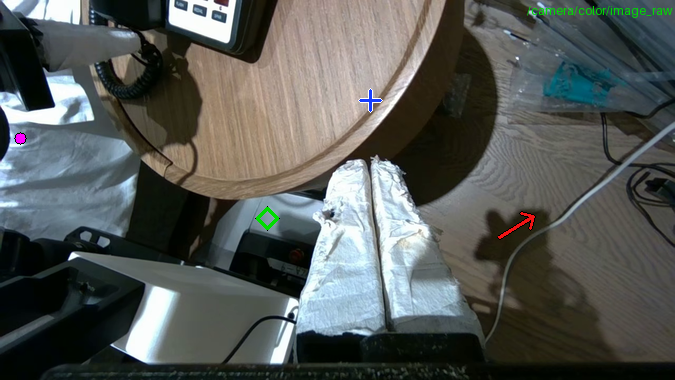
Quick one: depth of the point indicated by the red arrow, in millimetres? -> roughly 748 mm
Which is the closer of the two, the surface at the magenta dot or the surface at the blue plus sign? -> the surface at the blue plus sign
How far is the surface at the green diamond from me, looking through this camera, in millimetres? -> roughly 703 mm
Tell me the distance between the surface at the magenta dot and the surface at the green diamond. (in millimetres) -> roughly 422 mm
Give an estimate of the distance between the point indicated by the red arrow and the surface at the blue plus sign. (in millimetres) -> roughly 642 mm
